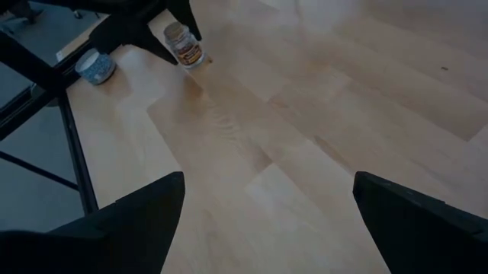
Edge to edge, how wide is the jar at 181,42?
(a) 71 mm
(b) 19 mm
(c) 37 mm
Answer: c
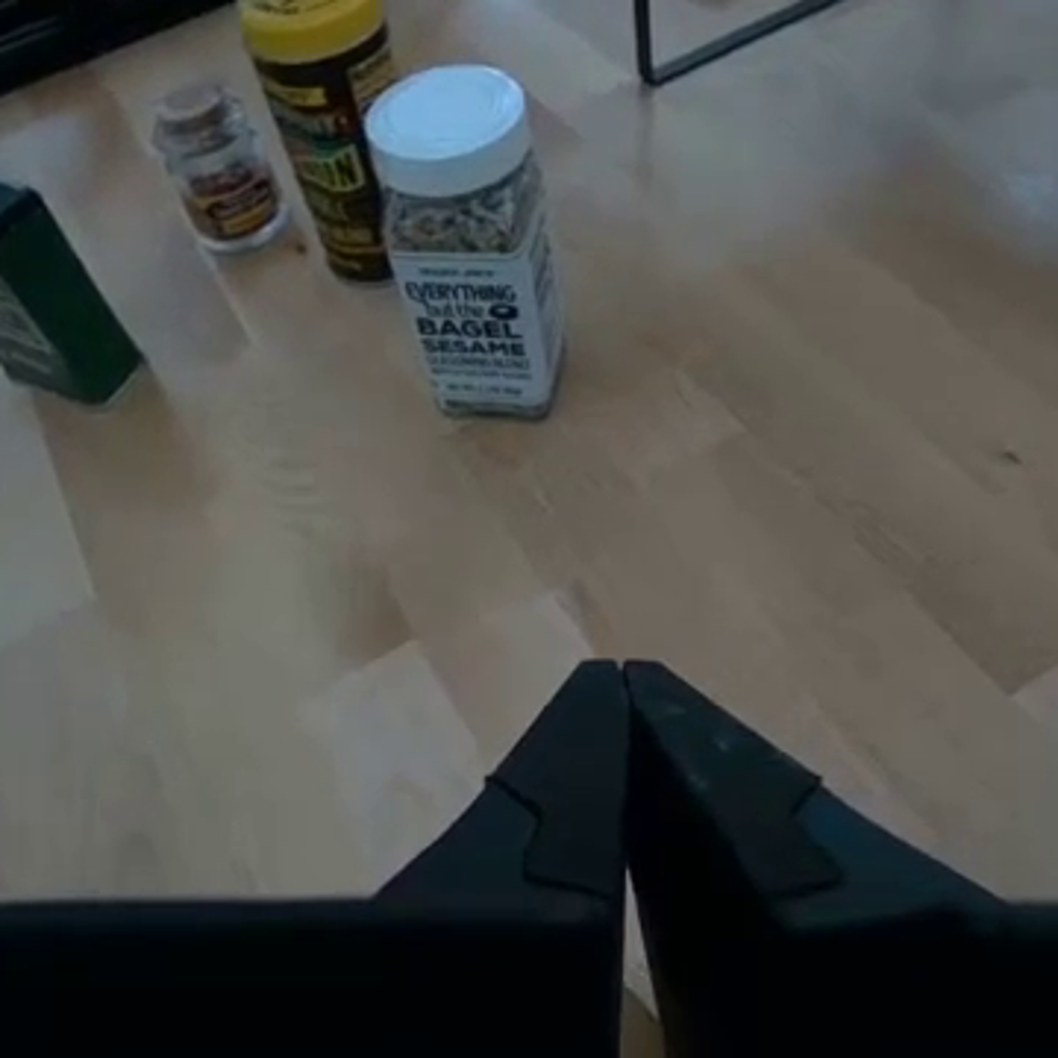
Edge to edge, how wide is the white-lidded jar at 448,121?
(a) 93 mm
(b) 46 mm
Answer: b
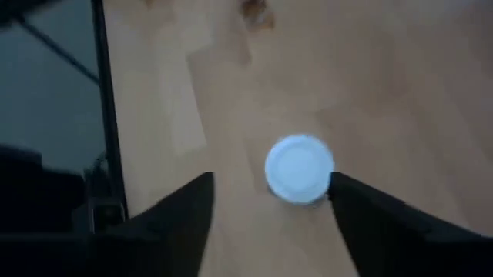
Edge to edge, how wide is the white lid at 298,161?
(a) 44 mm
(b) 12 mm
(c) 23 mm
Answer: a
